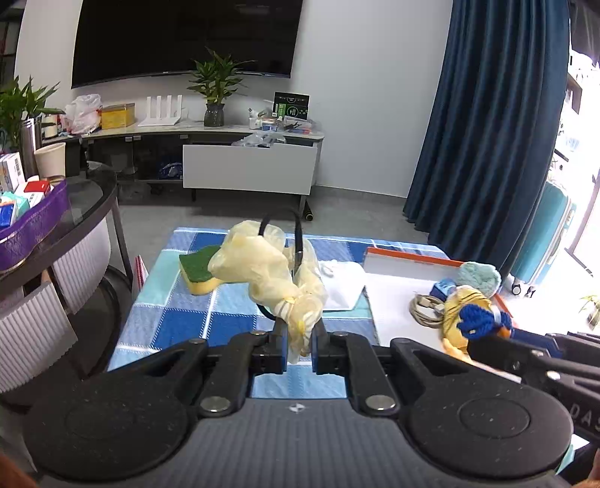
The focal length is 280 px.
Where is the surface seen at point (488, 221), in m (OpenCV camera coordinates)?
(0.843, -0.158, 1.037)

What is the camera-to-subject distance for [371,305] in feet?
1.35

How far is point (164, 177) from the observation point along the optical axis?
50.71 inches

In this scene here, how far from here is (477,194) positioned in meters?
1.13

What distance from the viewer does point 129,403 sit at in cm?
5.3

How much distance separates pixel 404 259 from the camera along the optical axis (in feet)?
1.45

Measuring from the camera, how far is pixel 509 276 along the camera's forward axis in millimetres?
1317

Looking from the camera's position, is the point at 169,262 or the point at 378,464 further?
the point at 169,262

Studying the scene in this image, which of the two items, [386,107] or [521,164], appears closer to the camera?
[521,164]

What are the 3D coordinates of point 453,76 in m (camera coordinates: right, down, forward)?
(0.886, -1.032, 1.175)

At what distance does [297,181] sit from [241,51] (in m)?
0.80

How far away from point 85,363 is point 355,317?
28.68 inches

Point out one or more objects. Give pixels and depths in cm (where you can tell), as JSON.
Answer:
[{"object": "coiled cord", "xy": [428, 308]}, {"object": "checked cloth", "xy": [180, 319], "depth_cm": 34.0}, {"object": "green-and-yellow sponge", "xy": [197, 272], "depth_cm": 38.3}]

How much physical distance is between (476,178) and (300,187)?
0.86 meters

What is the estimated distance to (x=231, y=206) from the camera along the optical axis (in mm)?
1488

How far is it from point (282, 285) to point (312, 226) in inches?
51.83

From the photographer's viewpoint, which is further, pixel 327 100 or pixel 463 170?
pixel 327 100

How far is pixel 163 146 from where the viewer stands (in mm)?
1225
